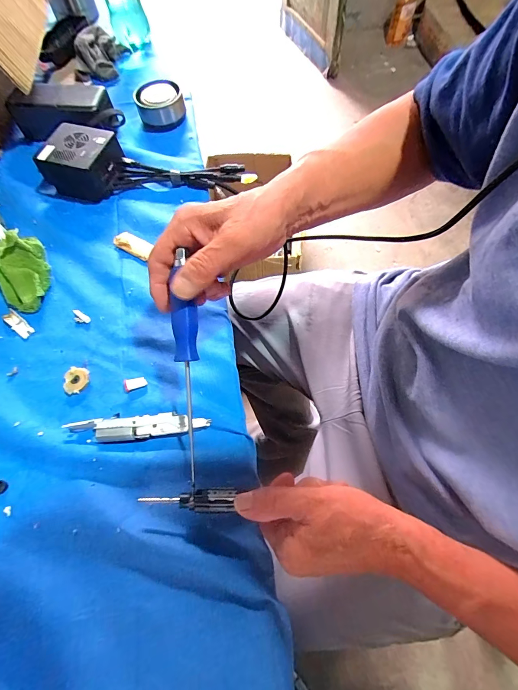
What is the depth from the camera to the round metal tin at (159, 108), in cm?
49.6
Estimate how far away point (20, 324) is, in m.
0.360
